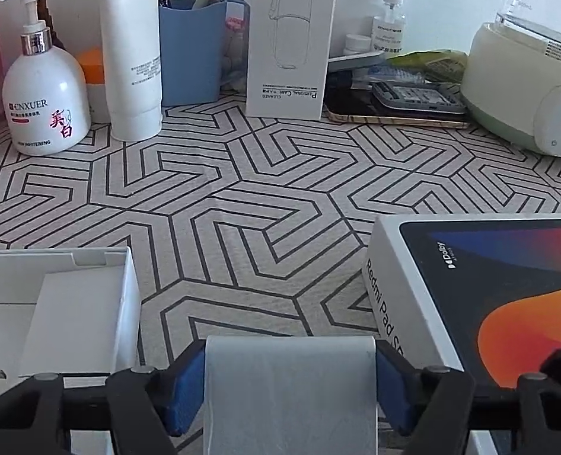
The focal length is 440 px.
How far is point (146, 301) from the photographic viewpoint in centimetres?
22.8

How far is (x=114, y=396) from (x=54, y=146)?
311 mm

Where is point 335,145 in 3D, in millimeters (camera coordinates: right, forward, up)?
(47, 376, 71)

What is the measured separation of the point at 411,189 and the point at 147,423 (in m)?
0.294

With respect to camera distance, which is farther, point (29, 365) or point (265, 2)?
point (265, 2)

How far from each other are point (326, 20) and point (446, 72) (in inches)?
7.35

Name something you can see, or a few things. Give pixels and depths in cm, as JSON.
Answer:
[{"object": "blue pen cup", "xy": [193, 46], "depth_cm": 38.2}, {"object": "Redmi Pad box", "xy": [507, 304], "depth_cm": 18.7}, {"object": "phone", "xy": [397, 103], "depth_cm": 42.4}, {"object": "open white box", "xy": [2, 295], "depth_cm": 20.6}, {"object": "pump bottle", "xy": [44, 98], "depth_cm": 30.8}, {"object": "white tube", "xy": [131, 34], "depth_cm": 30.6}]

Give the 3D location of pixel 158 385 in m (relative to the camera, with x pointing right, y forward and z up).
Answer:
(-0.030, 0.101, -0.039)

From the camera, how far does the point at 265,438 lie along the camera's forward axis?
12.6 centimetres

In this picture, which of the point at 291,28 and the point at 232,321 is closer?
the point at 232,321

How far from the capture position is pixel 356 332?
223 millimetres

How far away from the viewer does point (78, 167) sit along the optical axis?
0.327 meters

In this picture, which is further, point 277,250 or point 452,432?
point 277,250

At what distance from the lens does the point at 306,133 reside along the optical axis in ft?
1.281

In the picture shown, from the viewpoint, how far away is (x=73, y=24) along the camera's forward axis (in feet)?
1.276

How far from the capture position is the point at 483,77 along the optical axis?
1.331ft

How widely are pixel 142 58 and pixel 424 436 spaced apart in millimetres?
336

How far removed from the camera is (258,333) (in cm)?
21.8
